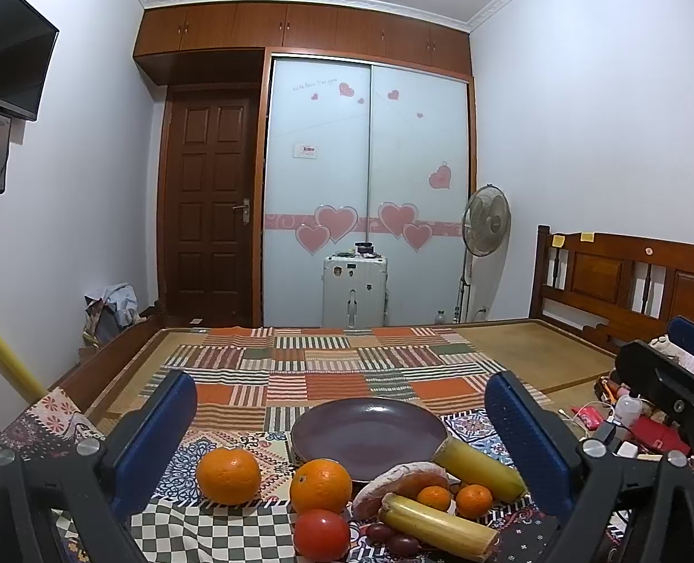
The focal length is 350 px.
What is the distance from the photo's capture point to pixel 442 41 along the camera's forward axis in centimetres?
218.6

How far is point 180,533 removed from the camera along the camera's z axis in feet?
0.733

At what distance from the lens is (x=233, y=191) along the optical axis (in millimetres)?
2694

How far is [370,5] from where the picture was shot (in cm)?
200.4

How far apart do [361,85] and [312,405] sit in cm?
215.7

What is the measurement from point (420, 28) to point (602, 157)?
1.783 metres

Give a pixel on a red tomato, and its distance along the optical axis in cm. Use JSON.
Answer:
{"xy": [322, 534], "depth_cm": 22.5}

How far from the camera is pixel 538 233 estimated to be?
1766 mm

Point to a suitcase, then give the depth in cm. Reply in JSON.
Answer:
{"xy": [354, 289], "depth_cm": 199.6}

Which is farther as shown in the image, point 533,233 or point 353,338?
point 533,233

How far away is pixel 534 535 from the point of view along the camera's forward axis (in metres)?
0.230

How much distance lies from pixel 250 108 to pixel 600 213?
2.660 meters

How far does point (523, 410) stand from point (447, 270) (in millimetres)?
2481

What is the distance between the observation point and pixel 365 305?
200.8 cm

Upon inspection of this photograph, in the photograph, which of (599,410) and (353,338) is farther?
(353,338)

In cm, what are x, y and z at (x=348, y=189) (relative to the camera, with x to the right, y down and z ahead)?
(1.2, -62.0, 228.3)

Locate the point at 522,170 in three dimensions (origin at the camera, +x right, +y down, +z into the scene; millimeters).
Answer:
(1088, -677, 1866)

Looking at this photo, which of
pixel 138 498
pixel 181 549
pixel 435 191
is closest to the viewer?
pixel 138 498

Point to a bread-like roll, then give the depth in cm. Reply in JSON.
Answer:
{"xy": [399, 478], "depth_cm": 29.1}

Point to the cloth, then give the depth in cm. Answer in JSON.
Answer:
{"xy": [239, 548], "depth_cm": 23.1}

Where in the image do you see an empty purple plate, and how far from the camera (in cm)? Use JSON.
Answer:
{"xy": [367, 432], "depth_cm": 44.3}

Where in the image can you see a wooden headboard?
(656, 282)

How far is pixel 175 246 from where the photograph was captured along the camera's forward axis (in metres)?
2.678
